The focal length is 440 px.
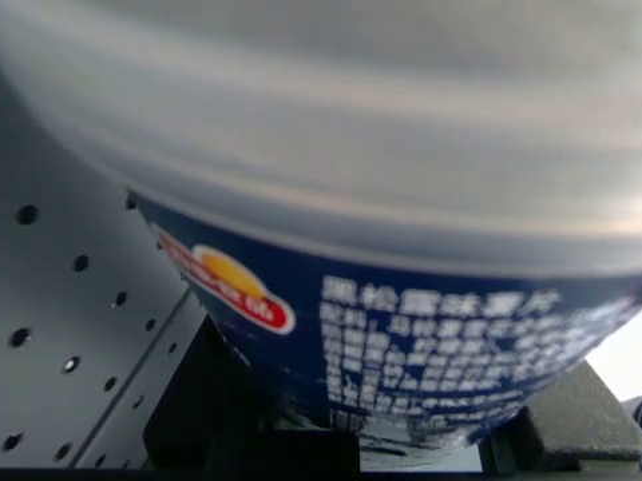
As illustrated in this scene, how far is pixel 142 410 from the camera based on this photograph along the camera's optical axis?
0.189 m

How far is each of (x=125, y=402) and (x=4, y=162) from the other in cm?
11.2

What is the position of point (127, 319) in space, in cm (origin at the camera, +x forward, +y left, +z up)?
(15.9, 7.0, -2.9)

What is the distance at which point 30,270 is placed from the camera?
11.5 centimetres

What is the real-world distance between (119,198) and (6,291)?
0.040 m

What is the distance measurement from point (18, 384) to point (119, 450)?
3.03 inches

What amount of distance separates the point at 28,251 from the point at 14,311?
0.055ft

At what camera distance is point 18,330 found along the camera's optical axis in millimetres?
119

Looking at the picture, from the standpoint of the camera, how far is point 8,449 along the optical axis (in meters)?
0.131

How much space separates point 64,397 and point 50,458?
2.4 centimetres

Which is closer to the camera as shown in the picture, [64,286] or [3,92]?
[3,92]

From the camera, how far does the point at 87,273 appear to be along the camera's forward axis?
0.133 meters

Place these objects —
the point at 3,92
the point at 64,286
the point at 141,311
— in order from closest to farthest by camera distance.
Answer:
the point at 3,92, the point at 64,286, the point at 141,311

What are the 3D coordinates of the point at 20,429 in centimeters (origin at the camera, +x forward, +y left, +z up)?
(13.1, 9.0, -5.7)

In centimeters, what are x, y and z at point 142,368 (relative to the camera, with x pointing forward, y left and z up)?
(17.7, 7.2, -5.2)

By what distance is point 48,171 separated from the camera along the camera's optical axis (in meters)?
0.110

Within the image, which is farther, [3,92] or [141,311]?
[141,311]

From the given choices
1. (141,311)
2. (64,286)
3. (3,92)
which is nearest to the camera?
(3,92)

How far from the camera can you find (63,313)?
131mm

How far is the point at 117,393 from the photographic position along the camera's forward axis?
6.62 inches

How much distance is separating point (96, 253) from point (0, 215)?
0.033 metres

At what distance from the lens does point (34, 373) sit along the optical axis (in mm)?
128
